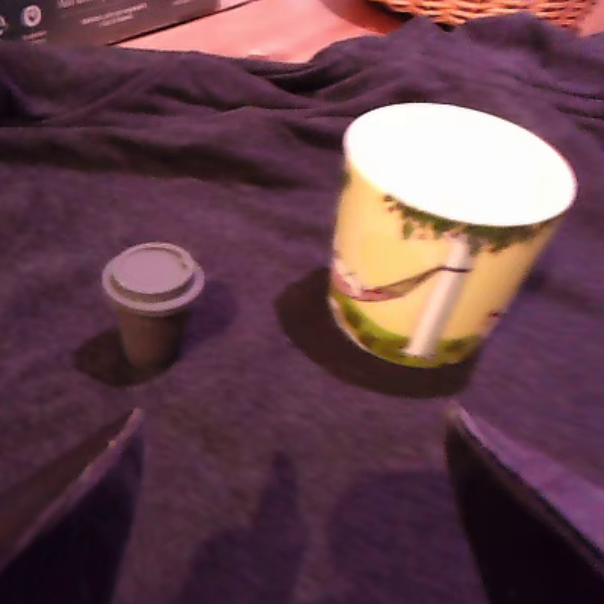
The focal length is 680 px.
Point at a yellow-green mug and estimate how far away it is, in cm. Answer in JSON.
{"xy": [453, 199], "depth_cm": 23.4}
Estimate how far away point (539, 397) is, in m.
0.268
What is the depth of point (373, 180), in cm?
23.5
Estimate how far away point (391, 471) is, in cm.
23.5
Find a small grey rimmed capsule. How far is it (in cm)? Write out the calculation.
Position in the image: (155, 279)
Endpoints: (140, 244), (178, 353)
Size in pixels = sqrt((178 - 140)**2 + (353 - 244)**2) = 115 px
Real size ~ 4.4 cm
Distance from the camera = focal length * real size / size in pixels = 680 * 4.4 / 115 = 26.0 cm
